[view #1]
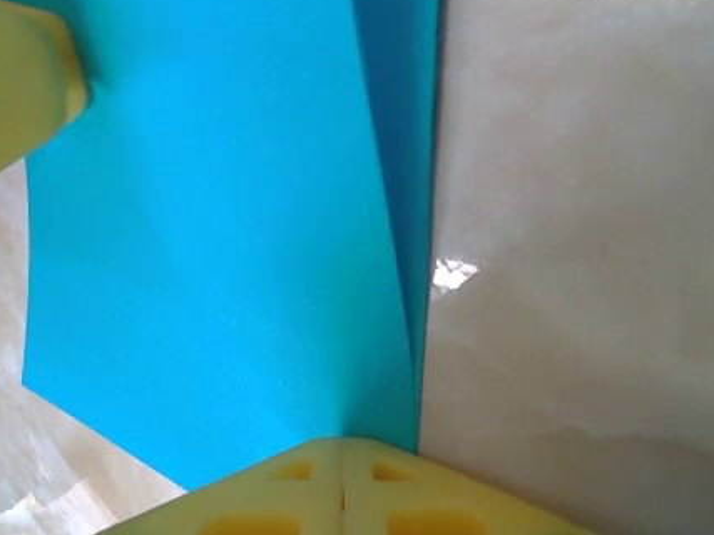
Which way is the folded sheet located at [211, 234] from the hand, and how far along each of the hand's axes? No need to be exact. Head 20mm left, 30mm up and 16mm forward.
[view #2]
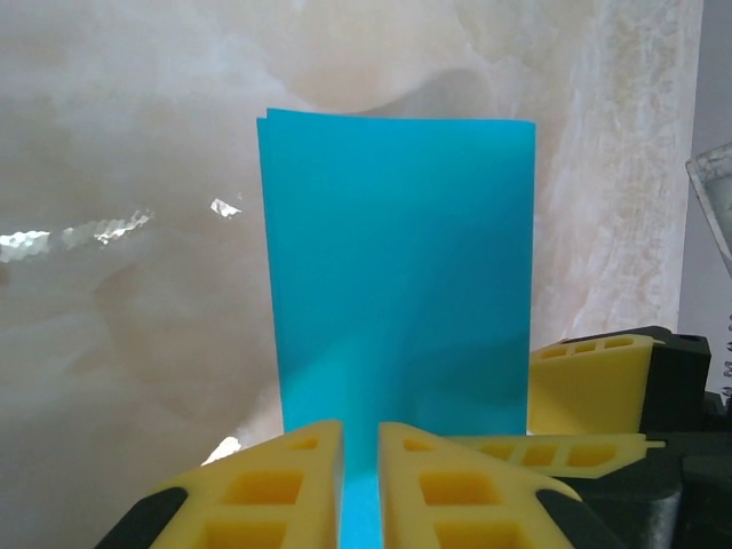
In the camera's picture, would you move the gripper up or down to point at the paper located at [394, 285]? Up.
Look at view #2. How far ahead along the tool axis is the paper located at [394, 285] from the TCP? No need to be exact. 35mm or so.
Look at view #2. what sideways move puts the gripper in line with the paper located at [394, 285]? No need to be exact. About 8mm right, I think.
